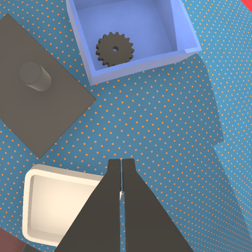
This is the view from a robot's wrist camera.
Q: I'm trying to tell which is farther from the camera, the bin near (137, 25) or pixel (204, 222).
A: pixel (204, 222)
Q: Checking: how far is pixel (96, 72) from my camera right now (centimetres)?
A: roughly 19.2 centimetres
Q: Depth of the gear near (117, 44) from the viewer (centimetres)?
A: roughly 24.6 centimetres
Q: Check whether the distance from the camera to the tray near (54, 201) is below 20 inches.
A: yes
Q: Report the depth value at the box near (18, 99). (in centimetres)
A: roughly 20.2 centimetres
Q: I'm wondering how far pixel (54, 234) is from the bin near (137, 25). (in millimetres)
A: roughly 350 millimetres
